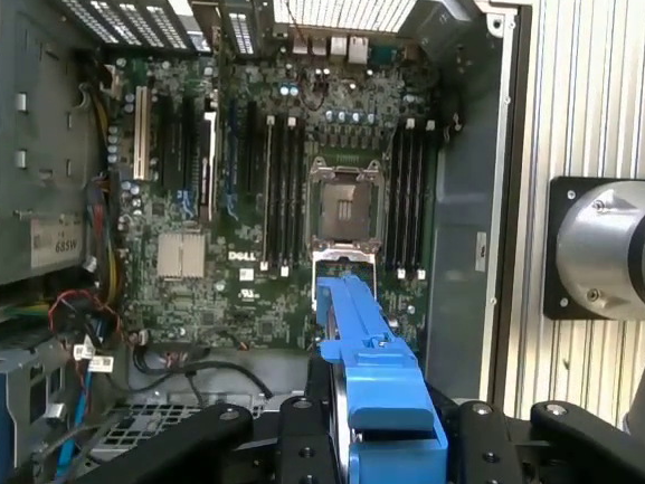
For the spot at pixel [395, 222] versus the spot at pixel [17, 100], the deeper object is the spot at pixel [395, 222].
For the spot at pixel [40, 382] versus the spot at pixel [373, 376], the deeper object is the spot at pixel [40, 382].
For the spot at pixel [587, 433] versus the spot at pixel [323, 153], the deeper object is the spot at pixel [323, 153].
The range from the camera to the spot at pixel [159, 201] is 17 in.
